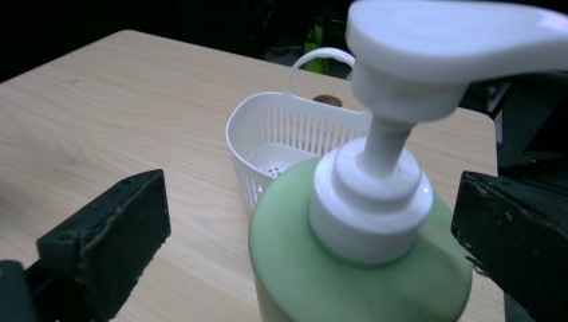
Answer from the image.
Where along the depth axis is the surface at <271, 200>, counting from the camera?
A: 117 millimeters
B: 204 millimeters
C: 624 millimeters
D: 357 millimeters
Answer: A
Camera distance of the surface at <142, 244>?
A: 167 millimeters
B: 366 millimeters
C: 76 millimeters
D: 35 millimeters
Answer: C
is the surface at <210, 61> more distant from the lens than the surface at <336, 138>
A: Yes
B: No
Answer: A
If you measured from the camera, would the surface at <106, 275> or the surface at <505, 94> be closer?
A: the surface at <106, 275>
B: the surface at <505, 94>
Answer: A
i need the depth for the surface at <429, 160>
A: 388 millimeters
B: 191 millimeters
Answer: A
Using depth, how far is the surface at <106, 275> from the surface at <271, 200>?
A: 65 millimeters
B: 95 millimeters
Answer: A
